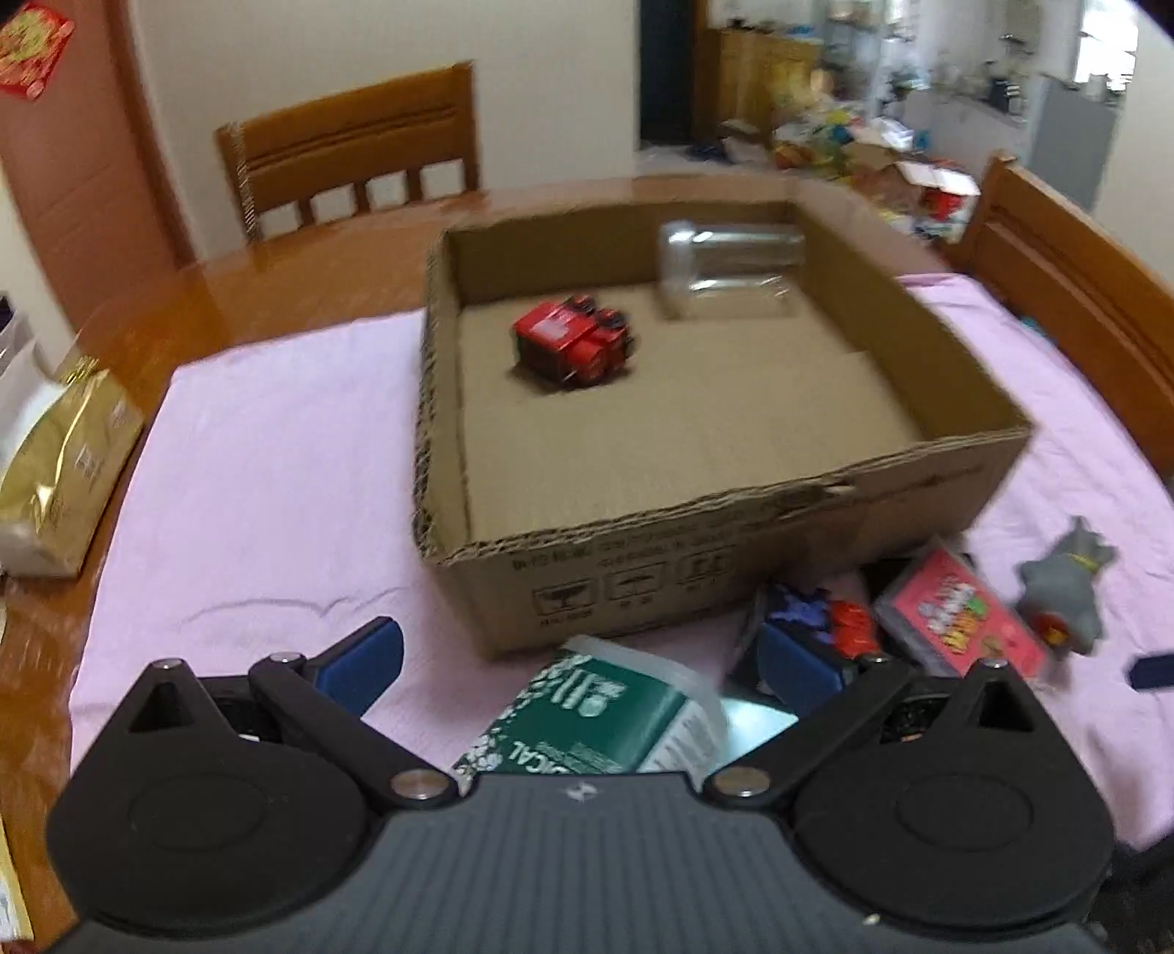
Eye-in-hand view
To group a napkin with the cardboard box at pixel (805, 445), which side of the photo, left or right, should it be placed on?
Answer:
right
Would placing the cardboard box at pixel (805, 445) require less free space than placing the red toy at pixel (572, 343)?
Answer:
no
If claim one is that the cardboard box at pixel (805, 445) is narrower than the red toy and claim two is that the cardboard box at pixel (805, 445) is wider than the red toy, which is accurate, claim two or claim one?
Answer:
claim two
